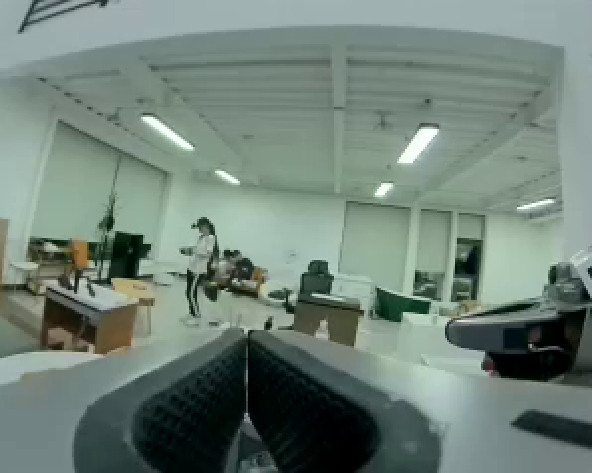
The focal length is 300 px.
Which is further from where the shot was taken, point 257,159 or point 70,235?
point 257,159

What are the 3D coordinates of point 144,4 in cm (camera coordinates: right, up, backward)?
(-113.6, 177.8, -168.6)

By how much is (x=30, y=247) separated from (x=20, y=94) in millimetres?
2085

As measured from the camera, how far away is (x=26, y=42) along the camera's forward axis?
1880mm

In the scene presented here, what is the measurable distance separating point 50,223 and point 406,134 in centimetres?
507.3

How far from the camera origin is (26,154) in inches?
111.09

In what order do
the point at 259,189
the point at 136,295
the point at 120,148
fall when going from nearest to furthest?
the point at 136,295, the point at 120,148, the point at 259,189

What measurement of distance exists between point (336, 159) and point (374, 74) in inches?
78.69

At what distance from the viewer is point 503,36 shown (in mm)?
1365

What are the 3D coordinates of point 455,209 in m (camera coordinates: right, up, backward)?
(3.531, 0.496, -6.420)

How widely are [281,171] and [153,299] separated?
147.13 inches

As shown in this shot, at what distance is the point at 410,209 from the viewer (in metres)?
6.441

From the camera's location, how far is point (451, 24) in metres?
1.404

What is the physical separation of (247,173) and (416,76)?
13.363 feet

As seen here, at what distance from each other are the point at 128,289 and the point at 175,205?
9.530 ft

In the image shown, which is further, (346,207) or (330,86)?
(346,207)

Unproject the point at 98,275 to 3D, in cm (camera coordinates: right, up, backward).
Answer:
(-329.4, -77.5, -445.5)

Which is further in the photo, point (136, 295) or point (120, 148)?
point (120, 148)

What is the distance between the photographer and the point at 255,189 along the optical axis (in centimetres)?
628.8

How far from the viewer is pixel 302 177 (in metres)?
6.286

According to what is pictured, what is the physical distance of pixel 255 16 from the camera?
156.1 centimetres

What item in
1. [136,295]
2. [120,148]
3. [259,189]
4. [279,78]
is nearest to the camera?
[279,78]

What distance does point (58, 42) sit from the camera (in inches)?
70.73
